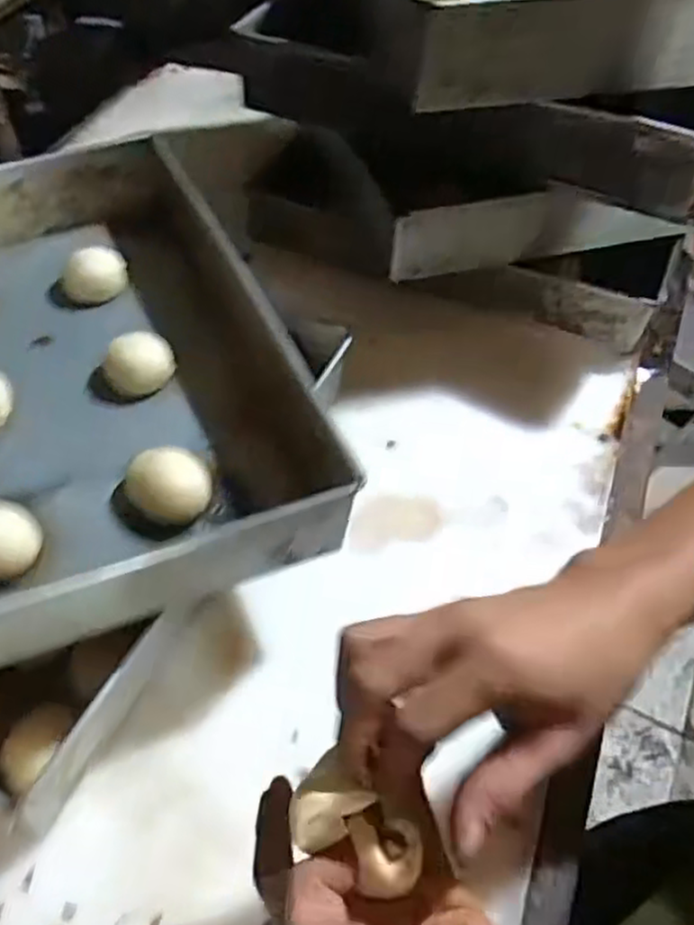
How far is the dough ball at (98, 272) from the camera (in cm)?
59.8
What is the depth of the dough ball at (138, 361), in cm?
53.2
